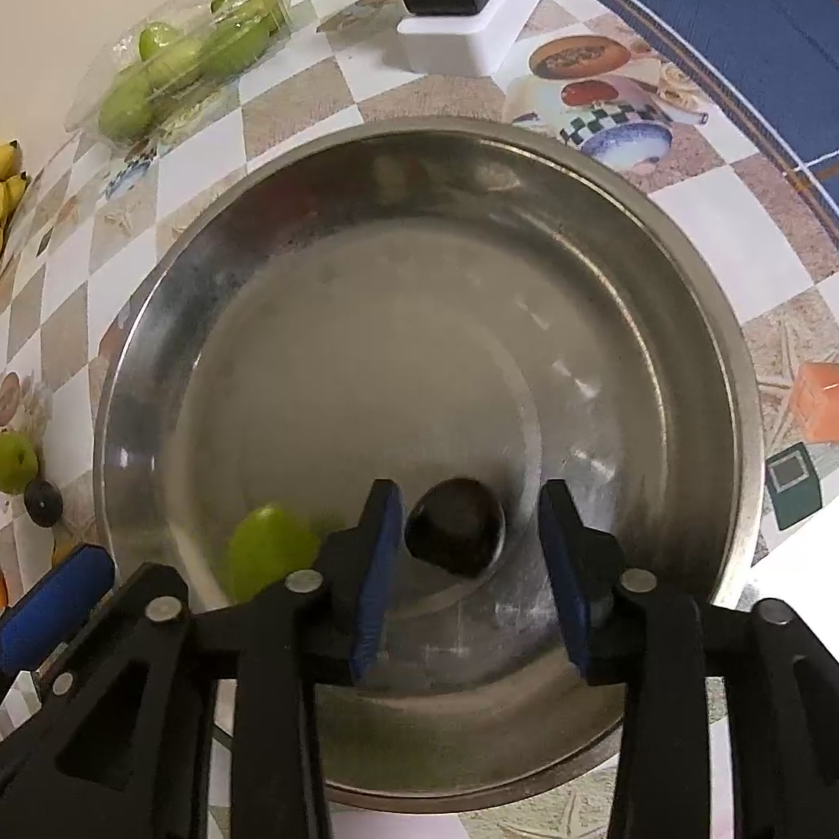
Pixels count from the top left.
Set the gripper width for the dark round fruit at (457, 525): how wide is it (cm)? About 2.6 cm, judging by the image.
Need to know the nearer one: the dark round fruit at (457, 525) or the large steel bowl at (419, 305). It's the dark round fruit.
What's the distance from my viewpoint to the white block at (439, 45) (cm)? 18.7 cm.
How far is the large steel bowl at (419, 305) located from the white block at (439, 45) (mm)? Straight line: 135 mm.
